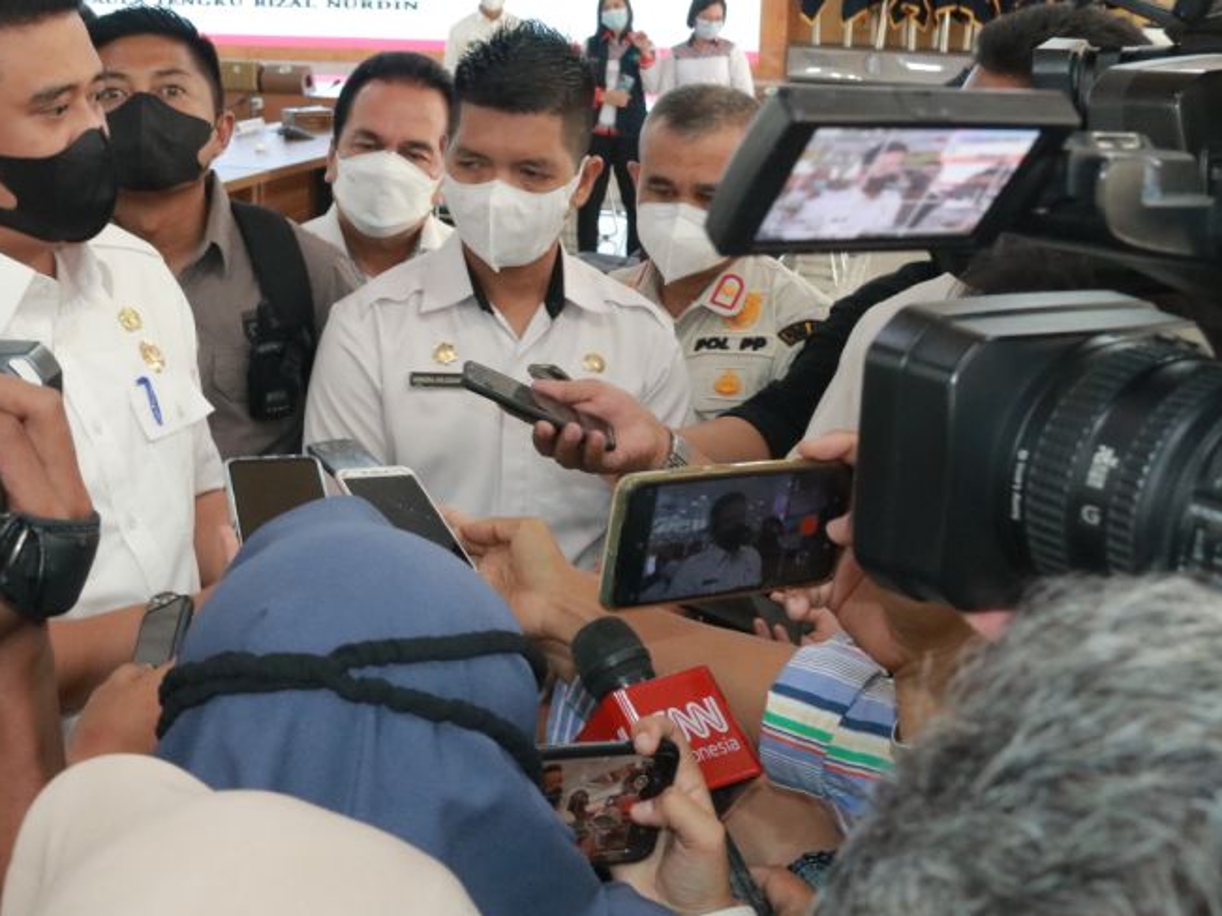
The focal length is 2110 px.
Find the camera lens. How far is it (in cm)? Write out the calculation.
Pixel: (1125, 451)
Opposite edges: (1035, 565), (1200, 353)
Size in pixels = √((1200 − 1035)² + (565 − 353)²) = 269 px
Real size ≈ 9.1 cm
Depth = focal length × real size ÷ size in pixels = 2110 × 9.1 ÷ 269 = 71.4 cm
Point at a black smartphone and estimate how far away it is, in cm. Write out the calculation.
Pixel: (721, 530)
Opposite edges: (603, 554), (849, 505)
Size in pixels = √((849 − 603)² + (554 − 505)²) = 251 px
Real size ≈ 12.5 cm
Depth = focal length × real size ÷ size in pixels = 2110 × 12.5 ÷ 251 = 105.1 cm
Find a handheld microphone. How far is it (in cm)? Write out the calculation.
Pixel: (657, 695)
Opposite edges: (573, 641), (757, 768)
Size in pixels = √((757 − 573)² + (768 − 641)²) = 224 px
Real size ≈ 12.1 cm
Depth = focal length × real size ÷ size in pixels = 2110 × 12.1 ÷ 224 = 114.0 cm
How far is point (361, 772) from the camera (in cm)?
80.5
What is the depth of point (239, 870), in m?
0.66
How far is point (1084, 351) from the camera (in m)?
0.74
